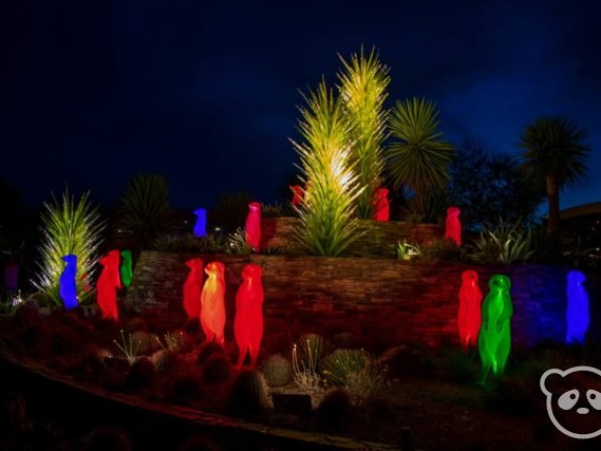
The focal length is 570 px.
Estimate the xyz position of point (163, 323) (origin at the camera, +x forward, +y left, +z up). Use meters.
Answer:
(8.71, 2.11, -1.51)

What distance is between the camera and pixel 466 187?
25461 mm

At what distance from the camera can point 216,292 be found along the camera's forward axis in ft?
23.5

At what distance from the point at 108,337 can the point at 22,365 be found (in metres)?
1.76

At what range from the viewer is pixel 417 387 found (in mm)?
6022

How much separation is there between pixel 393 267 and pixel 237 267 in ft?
8.38

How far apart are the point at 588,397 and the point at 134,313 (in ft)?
24.1

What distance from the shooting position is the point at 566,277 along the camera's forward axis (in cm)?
851

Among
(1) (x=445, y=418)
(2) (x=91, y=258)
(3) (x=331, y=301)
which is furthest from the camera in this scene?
(2) (x=91, y=258)

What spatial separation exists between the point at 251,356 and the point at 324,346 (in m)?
0.94

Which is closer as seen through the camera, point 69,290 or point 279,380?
point 279,380

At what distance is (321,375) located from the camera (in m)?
6.28

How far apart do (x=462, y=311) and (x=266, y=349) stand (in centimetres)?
255

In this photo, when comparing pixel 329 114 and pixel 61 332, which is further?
pixel 329 114

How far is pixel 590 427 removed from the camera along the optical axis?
5.00 m

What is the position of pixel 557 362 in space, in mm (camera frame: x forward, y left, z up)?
(6860, -3118, -1667)

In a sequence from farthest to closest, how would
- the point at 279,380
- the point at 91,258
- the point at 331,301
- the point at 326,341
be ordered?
the point at 91,258 → the point at 331,301 → the point at 326,341 → the point at 279,380

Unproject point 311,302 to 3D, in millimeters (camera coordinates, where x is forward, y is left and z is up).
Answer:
(8570, -160, -1169)

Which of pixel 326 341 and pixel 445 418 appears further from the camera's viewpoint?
pixel 326 341

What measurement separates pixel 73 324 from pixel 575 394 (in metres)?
6.80

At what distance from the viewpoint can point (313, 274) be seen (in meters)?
8.80

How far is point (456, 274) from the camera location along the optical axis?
8.31m

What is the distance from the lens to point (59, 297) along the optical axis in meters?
12.2
